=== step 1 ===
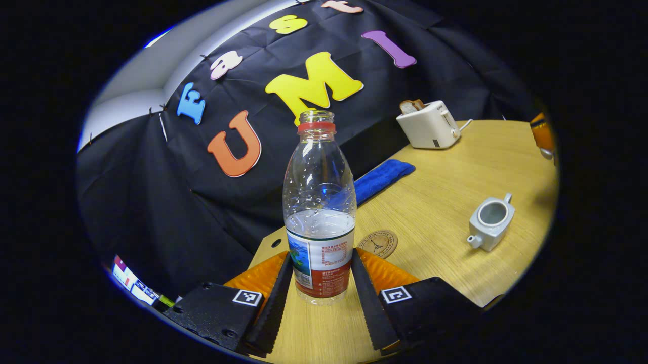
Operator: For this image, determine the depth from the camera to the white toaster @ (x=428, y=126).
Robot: In this image, the depth of the white toaster @ (x=428, y=126) is roughly 38.4 cm.
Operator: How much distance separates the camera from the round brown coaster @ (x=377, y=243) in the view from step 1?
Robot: From the lens, the round brown coaster @ (x=377, y=243) in the view from step 1 is about 26.4 cm away.
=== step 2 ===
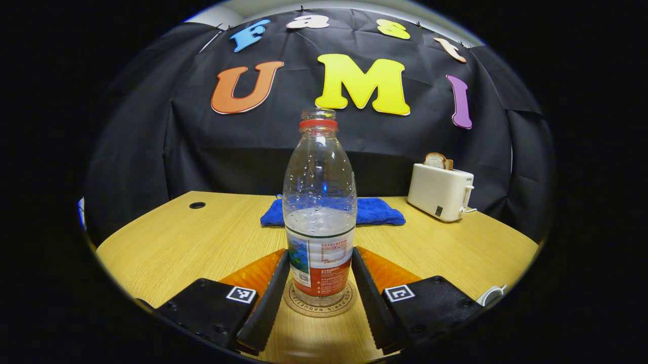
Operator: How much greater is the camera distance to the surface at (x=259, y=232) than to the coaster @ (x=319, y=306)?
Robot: The surface at (x=259, y=232) is farther from the camera than the coaster @ (x=319, y=306) by 16.3 cm.
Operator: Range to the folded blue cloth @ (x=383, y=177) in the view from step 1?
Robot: The camera sees the folded blue cloth @ (x=383, y=177) in the view from step 1 at a depth of 48.0 cm.
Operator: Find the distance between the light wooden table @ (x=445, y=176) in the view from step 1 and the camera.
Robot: The distance between the camera and the light wooden table @ (x=445, y=176) in the view from step 1 comes out to 31.9 cm.
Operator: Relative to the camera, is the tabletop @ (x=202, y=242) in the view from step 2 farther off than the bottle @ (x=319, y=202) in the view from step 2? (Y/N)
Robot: Y
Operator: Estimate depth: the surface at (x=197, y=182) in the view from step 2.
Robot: In camera coordinates, the surface at (x=197, y=182) in the view from step 2 has a depth of 50.7 cm.
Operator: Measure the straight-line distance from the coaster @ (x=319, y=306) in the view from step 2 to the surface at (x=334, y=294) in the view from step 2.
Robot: The actual distance between the coaster @ (x=319, y=306) in the view from step 2 and the surface at (x=334, y=294) in the view from step 2 is close to 2.6 cm.
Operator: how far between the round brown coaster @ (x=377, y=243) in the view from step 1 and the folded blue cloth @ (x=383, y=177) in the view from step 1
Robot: A straight line from the round brown coaster @ (x=377, y=243) in the view from step 1 to the folded blue cloth @ (x=383, y=177) in the view from step 1 would be 27.7 cm long.
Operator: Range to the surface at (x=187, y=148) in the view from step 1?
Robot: Relative to the camera, the surface at (x=187, y=148) in the view from step 1 sits at a depth of 64.3 cm.
